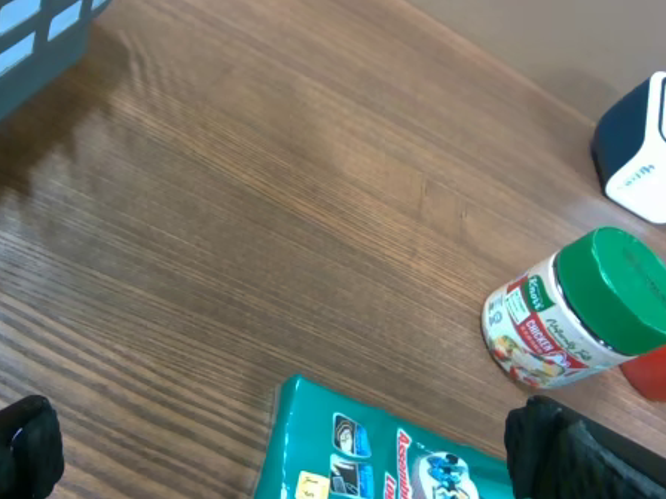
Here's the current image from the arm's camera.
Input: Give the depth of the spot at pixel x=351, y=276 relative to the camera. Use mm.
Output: 283
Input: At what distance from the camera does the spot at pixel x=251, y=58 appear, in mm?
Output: 355
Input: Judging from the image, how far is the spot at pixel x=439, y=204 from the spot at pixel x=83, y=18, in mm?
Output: 256
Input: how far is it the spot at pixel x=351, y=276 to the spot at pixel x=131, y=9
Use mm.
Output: 239
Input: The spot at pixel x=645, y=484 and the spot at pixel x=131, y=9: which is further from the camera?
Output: spot at pixel x=131, y=9
